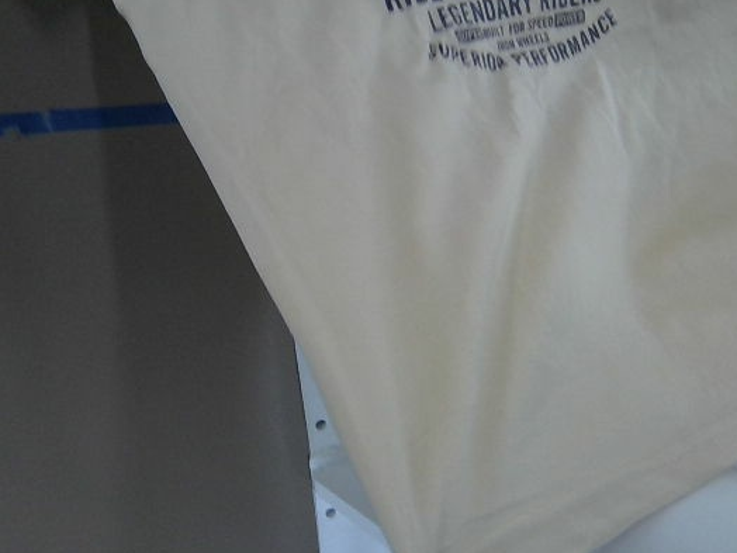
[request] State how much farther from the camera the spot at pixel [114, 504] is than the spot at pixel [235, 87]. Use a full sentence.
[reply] The range offset of the spot at pixel [114, 504] beyond the spot at pixel [235, 87] is 75 millimeters.
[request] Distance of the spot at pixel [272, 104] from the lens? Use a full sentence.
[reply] The z-distance from the camera to the spot at pixel [272, 104] is 278 millimeters.
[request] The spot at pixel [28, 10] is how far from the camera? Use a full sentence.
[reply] From the viewpoint of this photo, the spot at pixel [28, 10] is 299 millimeters away.
